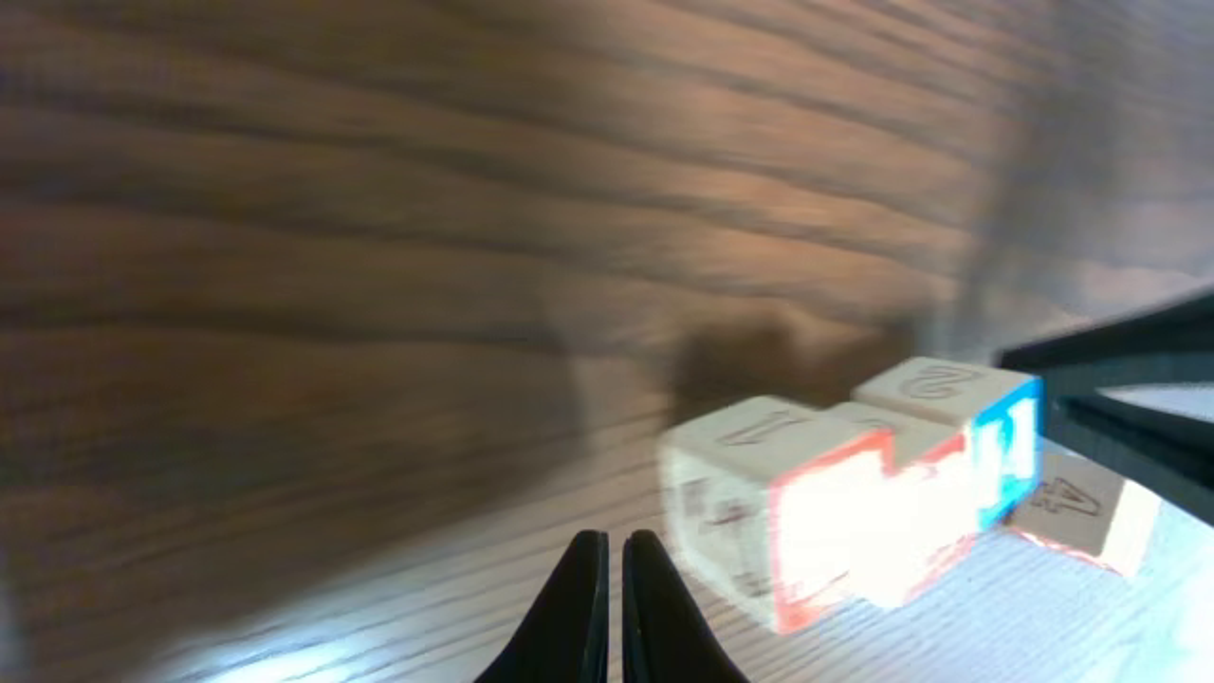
Input: in the image, relative to the block at (x=772, y=467), is the plain pale cube at (x=1089, y=513) left or right?
Output: Right.
Input: Is the block at (x=772, y=467) positioned nearer to the camera than the plain pale cube at (x=1089, y=513), or farther away from it? Answer with closer or farther.
Output: Closer.
Input: From this view, does the block at (x=772, y=467) appear narrower than 70 millimeters? (Y/N)
Output: Y.
